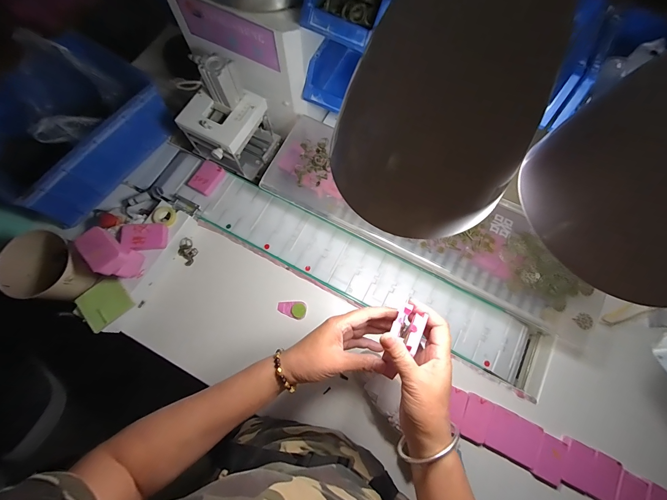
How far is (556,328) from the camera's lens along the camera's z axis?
59.8 cm

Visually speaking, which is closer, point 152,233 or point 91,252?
point 91,252

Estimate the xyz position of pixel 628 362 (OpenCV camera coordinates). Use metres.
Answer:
(0.566, 0.216, 0.576)

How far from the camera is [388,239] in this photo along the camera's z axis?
630mm

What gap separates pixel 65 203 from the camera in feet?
1.923

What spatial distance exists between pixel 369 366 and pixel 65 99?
2.500 feet

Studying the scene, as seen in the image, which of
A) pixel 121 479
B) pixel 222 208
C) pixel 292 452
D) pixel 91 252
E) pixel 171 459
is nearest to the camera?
pixel 121 479

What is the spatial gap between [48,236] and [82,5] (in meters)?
0.804

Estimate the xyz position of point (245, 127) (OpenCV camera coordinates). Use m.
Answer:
(-0.169, -0.238, 0.586)

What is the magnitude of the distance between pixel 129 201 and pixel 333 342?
543mm

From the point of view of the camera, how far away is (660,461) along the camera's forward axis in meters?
0.549

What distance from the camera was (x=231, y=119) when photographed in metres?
0.583

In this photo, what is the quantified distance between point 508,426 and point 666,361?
24.7 cm

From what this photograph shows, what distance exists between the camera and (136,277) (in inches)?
22.16

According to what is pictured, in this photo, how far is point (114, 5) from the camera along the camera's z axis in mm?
950

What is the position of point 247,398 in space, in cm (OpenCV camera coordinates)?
(-9.6, 16.8, 34.2)

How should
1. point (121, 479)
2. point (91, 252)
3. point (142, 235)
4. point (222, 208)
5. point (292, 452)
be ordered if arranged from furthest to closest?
point (222, 208), point (142, 235), point (91, 252), point (292, 452), point (121, 479)

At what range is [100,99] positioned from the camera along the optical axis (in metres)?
0.606

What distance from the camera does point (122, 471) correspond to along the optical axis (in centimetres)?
29.6

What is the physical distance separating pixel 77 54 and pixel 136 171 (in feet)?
0.772

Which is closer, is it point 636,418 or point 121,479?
point 121,479

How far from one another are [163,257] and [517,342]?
0.702 meters

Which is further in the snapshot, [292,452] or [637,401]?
[637,401]
